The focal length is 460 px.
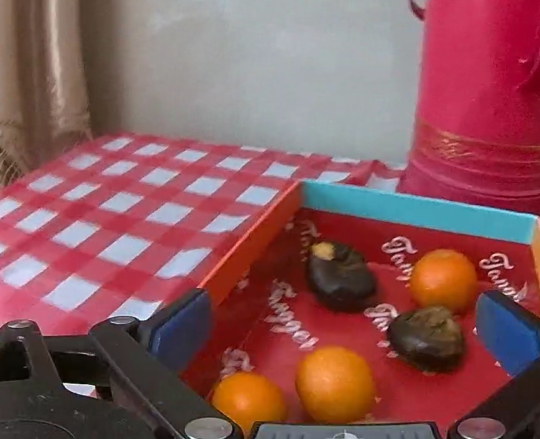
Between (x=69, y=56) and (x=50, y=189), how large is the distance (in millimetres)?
228

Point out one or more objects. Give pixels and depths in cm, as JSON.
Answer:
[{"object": "red box", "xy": [407, 204], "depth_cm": 29.3}, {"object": "tall red thermos", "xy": [495, 35], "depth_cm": 29.1}]

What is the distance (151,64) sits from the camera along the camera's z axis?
590 millimetres

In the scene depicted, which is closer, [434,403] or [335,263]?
[434,403]

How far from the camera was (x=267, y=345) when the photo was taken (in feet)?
0.834

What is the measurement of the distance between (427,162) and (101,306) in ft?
0.924

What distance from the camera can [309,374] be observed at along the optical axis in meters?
0.192

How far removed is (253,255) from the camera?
258 mm

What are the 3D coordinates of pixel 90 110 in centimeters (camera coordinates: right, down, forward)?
(-27.9, -15.9, 66.2)

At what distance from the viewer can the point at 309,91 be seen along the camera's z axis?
52.5 centimetres

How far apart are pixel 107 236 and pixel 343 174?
234mm

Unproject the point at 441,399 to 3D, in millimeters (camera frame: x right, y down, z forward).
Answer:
(83, 92, 210)

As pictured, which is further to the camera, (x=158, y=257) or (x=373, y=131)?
(x=373, y=131)

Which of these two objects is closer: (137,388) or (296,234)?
(137,388)

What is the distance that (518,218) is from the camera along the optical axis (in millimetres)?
262

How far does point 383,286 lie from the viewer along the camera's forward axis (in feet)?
0.967

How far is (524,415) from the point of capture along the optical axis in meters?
0.061

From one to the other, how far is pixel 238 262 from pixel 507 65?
23.8 centimetres
